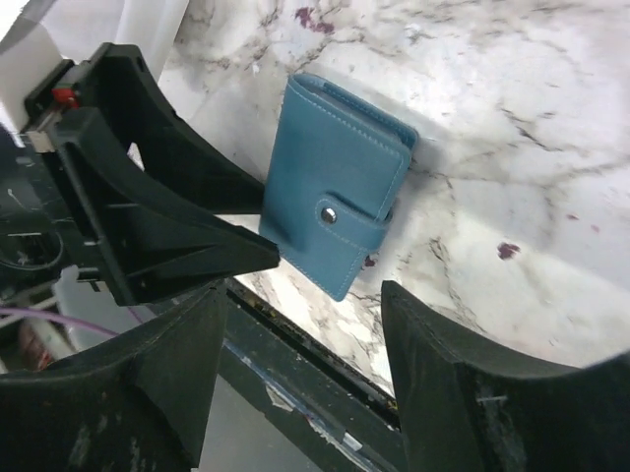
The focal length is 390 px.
> is the spot at (580, 197) further away than 6 centimeters from cam
Return JSON.
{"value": true}
> Which is further into the scene, the spot at (18, 65) or the spot at (79, 274)? Return JSON.
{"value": "spot at (79, 274)"}
> Could you tell me how far apart the spot at (18, 65) and the spot at (552, 177) really are, in centimeters? Return JSON.
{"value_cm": 21.0}
> What's the camera depth reading for the spot at (552, 177), in centimeters? Return JSON.
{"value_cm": 15.2}
